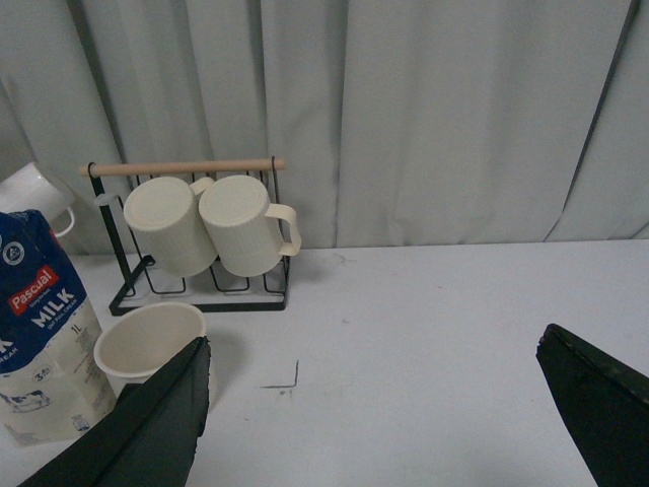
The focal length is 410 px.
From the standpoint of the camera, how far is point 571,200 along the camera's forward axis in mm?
581

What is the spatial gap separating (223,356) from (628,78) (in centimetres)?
57.2

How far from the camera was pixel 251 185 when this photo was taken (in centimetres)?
43.6

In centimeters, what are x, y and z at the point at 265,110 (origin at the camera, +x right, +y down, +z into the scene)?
(-7.3, -16.9, 49.2)

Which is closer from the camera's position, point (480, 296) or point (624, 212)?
point (480, 296)

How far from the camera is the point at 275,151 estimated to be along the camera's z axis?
0.518 meters

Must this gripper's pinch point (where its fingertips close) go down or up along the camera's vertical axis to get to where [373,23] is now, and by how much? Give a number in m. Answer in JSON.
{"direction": "up", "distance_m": 0.269}

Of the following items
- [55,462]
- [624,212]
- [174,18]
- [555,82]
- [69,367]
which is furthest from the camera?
[624,212]

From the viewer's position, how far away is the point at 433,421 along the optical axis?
1.223 feet

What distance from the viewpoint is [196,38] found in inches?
17.40

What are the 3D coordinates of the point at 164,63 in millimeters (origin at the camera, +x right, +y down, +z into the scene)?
(-186, -215, 466)

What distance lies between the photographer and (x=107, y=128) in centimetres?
51.6

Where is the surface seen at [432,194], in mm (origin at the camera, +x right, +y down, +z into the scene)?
(154, -78, 578)

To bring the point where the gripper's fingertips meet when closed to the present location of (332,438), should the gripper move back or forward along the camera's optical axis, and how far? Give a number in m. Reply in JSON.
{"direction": "forward", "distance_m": 0.260}

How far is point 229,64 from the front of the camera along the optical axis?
458mm

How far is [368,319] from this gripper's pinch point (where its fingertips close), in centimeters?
40.4

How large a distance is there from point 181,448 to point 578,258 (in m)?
0.659

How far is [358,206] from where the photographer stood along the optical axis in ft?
1.917

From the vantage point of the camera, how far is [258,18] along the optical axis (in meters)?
0.436

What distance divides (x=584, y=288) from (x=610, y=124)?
21.4 cm

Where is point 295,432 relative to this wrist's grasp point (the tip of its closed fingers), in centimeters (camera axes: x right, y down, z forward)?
(-3.5, 14.5, 26.5)

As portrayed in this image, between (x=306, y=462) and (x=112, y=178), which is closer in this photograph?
(x=306, y=462)

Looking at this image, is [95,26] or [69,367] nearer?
[69,367]

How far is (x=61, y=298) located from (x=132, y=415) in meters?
0.293

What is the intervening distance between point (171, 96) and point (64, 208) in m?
0.202

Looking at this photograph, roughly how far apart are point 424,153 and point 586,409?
0.490 meters

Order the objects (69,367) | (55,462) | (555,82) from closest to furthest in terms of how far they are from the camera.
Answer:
(55,462) < (69,367) < (555,82)
